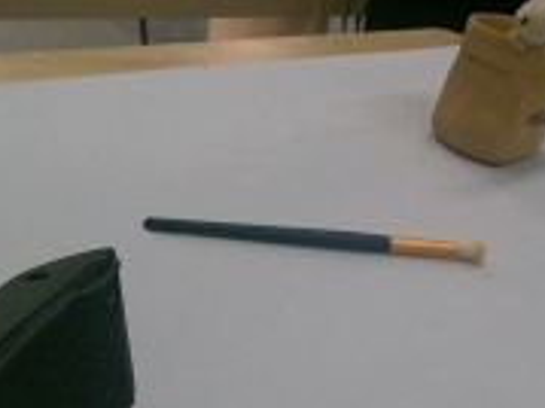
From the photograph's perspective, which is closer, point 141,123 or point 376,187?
point 376,187

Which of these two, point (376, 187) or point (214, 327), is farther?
point (376, 187)

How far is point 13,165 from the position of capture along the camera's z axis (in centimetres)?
33.6

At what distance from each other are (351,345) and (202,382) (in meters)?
0.06

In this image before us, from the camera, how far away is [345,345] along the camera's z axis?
0.25 m

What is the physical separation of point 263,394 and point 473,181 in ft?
0.73

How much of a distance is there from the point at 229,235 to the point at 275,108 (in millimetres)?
161

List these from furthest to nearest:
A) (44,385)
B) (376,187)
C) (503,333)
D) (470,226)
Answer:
(376,187)
(470,226)
(503,333)
(44,385)

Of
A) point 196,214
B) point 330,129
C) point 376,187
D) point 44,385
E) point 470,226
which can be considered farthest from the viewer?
point 330,129

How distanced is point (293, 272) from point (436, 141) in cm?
19.1

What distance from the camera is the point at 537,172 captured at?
1.366 ft

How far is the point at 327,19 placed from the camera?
6.724 feet

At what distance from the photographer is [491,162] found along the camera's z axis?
407 millimetres

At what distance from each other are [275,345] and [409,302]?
66mm

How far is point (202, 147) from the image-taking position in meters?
0.38

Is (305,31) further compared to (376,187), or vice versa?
(305,31)

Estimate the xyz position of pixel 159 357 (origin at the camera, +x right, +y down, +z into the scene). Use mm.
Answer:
(-38, 53, 233)

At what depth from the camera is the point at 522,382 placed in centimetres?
23.9

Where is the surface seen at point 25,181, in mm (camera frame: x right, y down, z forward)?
(-110, -9, 325)

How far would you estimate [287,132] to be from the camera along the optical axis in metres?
0.41

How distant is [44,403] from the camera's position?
73 millimetres

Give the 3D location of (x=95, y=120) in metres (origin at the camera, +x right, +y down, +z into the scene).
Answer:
(-0.094, -0.045, 0.390)

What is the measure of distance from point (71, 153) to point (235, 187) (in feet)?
0.27
